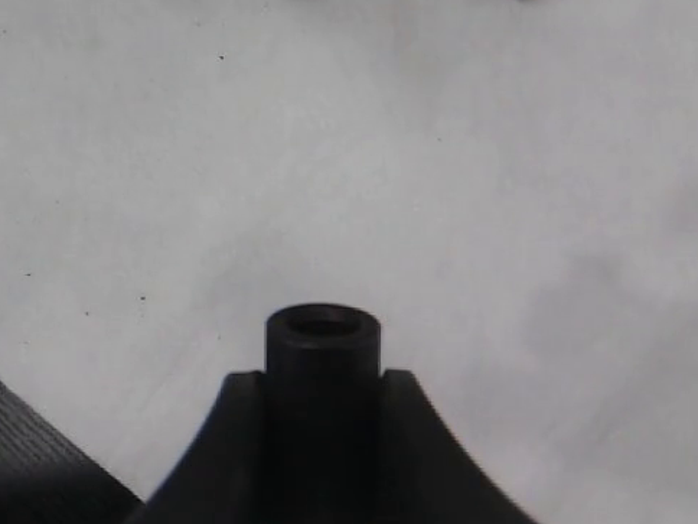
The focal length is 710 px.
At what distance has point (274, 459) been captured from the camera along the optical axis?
91 millimetres

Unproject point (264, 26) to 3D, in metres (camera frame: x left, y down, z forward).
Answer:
(0.036, -0.100, 0.294)

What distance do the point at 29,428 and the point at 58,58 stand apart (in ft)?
0.507

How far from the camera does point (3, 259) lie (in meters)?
0.293

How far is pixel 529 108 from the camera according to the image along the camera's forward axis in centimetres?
28.7

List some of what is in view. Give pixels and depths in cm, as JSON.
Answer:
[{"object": "black sleeve", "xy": [323, 430], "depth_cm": 10.4}]

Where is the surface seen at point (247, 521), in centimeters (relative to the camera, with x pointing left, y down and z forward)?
(1.1, 2.8, 7.8)

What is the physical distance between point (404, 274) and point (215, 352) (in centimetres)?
8.2

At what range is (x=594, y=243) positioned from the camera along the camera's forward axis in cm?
28.2

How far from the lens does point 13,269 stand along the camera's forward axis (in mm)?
292

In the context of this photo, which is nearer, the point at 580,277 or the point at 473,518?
the point at 473,518

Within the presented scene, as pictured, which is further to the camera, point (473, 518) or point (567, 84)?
point (567, 84)

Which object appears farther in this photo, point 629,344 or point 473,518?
point 629,344

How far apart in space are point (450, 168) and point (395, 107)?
3.4cm

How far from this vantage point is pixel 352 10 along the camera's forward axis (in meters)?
0.293

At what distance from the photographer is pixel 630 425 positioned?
278 millimetres

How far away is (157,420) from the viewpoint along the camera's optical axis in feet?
0.936

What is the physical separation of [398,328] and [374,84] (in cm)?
10.0
